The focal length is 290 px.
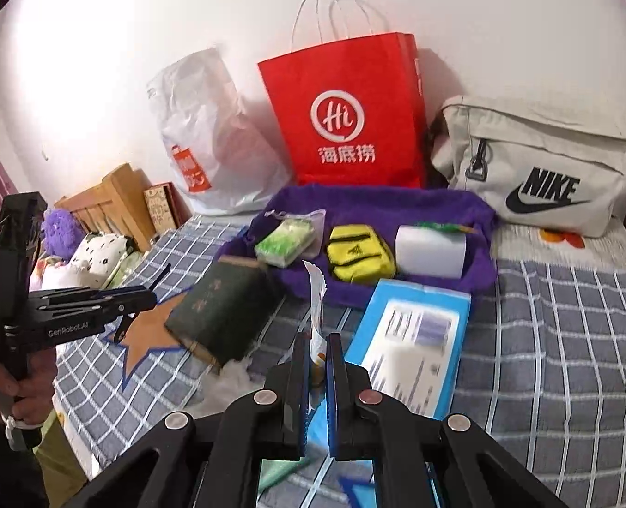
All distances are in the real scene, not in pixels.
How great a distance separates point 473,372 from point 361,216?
288mm

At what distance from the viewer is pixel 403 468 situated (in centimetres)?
4.6

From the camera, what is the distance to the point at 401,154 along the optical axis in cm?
39.3

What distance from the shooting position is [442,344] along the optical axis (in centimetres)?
19.3

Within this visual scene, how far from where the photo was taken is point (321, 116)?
40.5cm

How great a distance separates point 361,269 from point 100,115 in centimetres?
111.9

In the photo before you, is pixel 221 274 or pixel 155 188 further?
pixel 155 188

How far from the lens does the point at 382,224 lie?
0.413 metres

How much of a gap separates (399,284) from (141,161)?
979 millimetres

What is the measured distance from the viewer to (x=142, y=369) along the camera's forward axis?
0.311 meters

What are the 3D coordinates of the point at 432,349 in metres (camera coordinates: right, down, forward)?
(0.090, 0.071, 0.192)

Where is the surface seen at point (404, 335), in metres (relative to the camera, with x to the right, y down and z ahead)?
(0.072, 0.063, 0.209)

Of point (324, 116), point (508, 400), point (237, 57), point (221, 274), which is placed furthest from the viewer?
point (237, 57)

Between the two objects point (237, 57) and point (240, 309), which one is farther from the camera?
point (237, 57)

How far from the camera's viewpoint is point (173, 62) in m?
0.535

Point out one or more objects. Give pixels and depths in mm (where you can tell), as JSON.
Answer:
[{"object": "green cloth", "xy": [280, 472], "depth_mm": 187}, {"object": "white glove", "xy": [233, 379], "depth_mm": 249}, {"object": "small fruit-print packet", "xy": [318, 306]}, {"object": "blue tissue box", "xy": [409, 347], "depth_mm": 199}]

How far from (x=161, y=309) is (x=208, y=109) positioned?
0.330m

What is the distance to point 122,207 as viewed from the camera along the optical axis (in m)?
0.872
